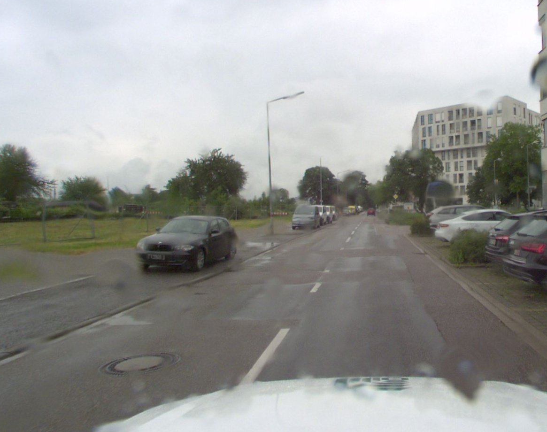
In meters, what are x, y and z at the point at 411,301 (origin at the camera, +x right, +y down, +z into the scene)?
(2.27, 1.38, 7.16)

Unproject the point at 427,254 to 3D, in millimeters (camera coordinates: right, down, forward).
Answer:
(5175, 1289, 14434)

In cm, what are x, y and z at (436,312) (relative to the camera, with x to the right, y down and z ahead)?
(236, 138, 624)

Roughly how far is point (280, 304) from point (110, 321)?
246cm

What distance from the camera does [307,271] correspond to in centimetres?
1138

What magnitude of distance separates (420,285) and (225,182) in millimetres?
75268

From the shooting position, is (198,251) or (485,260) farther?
(198,251)

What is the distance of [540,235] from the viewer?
22.1 ft

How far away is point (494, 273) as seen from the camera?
9.40 meters

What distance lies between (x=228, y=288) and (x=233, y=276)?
1.62 m

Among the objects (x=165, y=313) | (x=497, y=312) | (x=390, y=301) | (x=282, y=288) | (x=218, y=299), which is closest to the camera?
(x=497, y=312)

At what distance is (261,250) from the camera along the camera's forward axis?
1781cm

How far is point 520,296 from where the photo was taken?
692 cm

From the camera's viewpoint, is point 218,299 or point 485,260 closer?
point 218,299

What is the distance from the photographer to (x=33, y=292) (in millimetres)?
9544

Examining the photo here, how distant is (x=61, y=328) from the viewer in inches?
272

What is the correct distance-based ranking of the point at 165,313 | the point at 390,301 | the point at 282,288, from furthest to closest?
1. the point at 282,288
2. the point at 165,313
3. the point at 390,301

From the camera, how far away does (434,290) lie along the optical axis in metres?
7.96

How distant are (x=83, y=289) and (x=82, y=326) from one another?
284cm

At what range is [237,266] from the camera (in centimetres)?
1345

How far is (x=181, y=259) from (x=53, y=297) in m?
3.73

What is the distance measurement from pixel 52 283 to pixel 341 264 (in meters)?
6.63

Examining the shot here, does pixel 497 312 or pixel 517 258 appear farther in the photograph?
pixel 517 258
